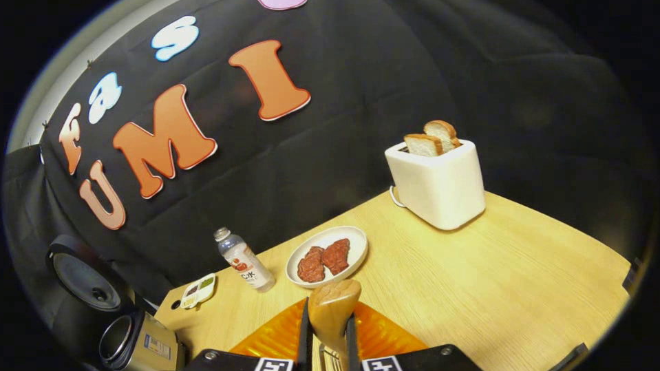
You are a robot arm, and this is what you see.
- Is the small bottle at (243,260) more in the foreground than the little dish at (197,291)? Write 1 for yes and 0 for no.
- 1
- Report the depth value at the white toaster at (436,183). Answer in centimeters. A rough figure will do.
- ~31 cm
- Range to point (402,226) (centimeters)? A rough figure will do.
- ~43 cm
